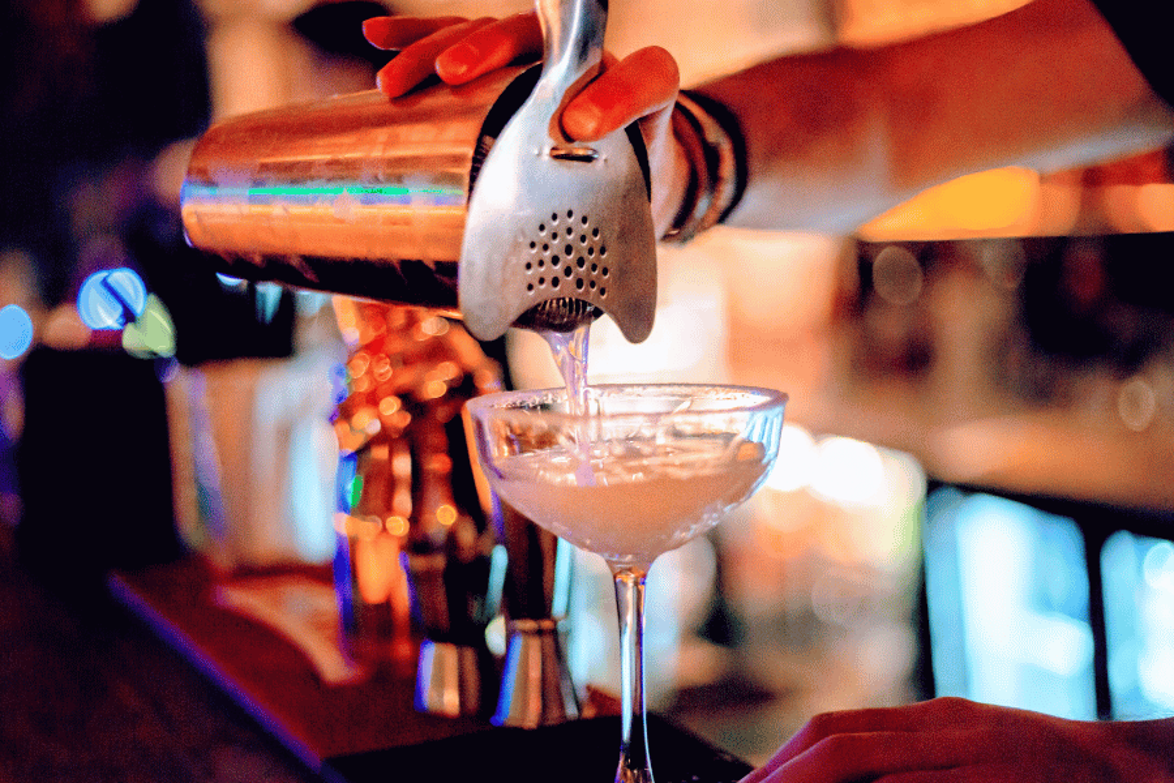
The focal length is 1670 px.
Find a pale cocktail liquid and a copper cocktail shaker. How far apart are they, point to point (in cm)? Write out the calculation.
Pale cocktail liquid: at (625, 480), depth ≈ 51.8 cm
Copper cocktail shaker: at (420, 209), depth ≈ 52.9 cm
Difference in the image plane ≈ 10.7 cm
Depth difference = 52.9 - 51.8 = 1.1 cm
Distance = √(difference in the image plane² + depth difference²) = √(10.7² + 1.1²) = 10.8 cm
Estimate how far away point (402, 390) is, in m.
0.70
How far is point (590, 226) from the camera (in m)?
0.51
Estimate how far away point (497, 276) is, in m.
0.50
